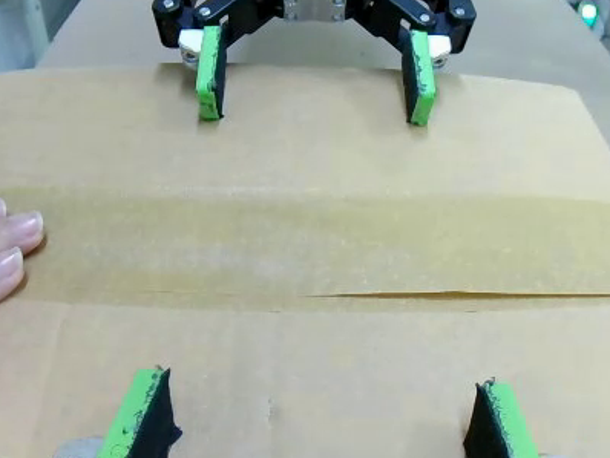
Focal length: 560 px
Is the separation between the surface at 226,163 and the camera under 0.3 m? Yes
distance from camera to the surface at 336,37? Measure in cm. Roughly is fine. 50
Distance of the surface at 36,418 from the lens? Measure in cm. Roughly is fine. 13
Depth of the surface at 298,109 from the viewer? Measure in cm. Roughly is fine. 24
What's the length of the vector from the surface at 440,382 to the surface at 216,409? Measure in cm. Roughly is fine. 6
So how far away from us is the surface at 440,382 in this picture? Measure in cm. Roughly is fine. 14
